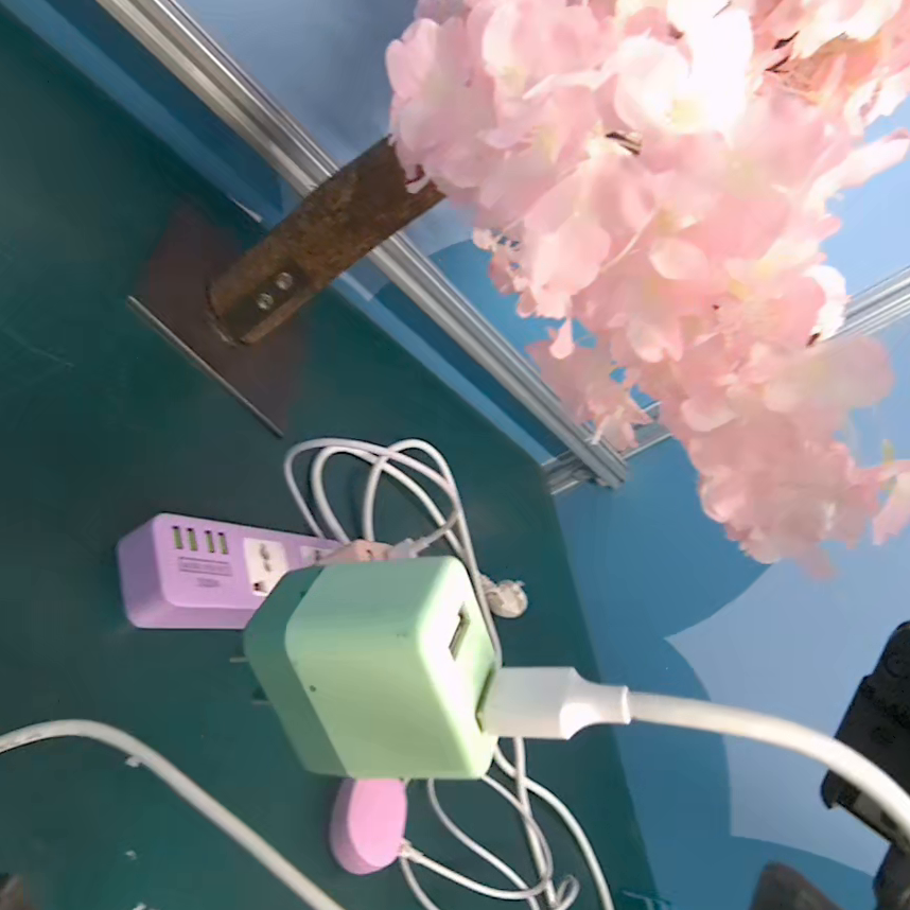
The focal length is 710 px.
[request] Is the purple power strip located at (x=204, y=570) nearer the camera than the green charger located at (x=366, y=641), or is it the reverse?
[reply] The green charger
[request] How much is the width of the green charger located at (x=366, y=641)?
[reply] 4.7 centimeters
